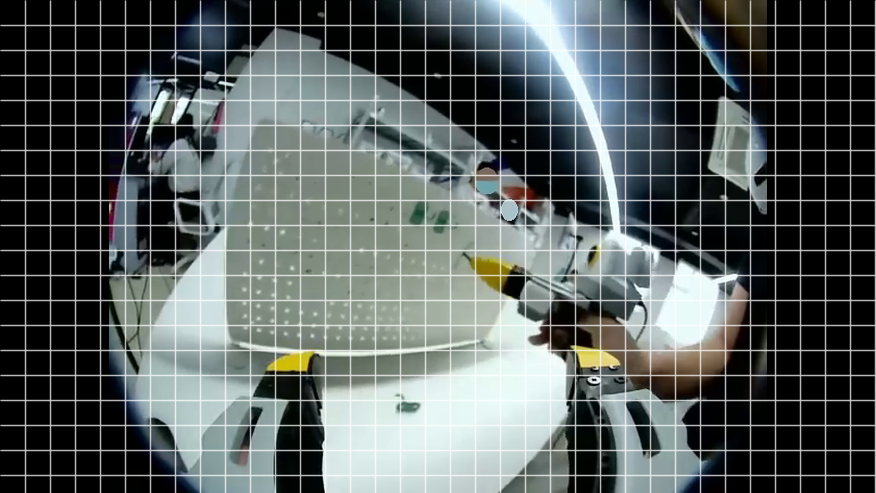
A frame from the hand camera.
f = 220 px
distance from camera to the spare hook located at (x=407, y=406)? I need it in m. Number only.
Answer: 0.31
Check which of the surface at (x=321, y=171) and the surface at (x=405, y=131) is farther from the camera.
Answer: surface at (x=405, y=131)
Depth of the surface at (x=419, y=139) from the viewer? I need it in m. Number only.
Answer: 2.27
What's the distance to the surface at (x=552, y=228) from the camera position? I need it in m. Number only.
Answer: 4.89
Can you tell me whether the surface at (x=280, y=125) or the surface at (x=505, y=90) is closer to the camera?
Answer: surface at (x=280, y=125)
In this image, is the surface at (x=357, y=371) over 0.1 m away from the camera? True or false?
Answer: True
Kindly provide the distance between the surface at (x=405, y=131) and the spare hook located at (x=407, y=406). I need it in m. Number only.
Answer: 2.44
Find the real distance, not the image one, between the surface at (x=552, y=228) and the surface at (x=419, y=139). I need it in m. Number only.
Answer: 4.05
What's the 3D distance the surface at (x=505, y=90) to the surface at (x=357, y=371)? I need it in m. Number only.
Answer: 3.03
